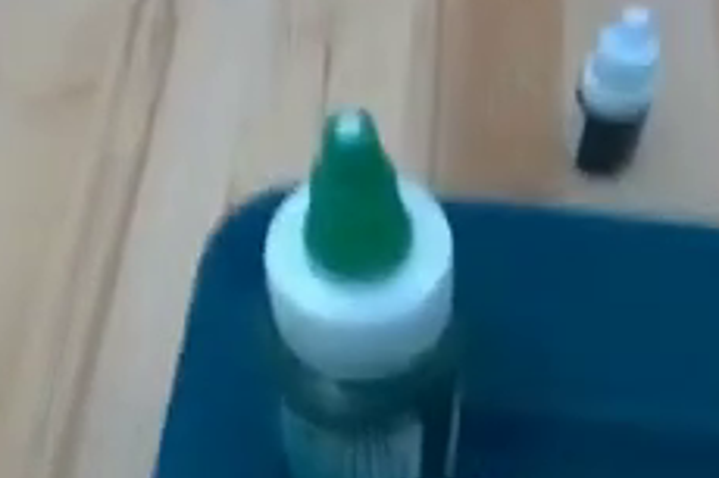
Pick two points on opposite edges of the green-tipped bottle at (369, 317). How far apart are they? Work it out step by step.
Real size ≈ 2.6 cm
Edges: (277, 320), (452, 315)
Size in pixels = √((452 - 277)² + (320 - 315)²) = 175 px
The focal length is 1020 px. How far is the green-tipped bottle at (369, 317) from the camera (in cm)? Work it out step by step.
Depth = focal length × real size / size in pixels = 1020 × 2.6 / 175 = 15.2 cm
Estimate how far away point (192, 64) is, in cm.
28.8
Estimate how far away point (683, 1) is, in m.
0.296
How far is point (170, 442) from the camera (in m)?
0.168
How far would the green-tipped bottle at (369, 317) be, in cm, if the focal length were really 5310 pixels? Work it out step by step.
Depth = focal length × real size / size in pixels = 5310 × 2.6 / 175 = 78.9 cm
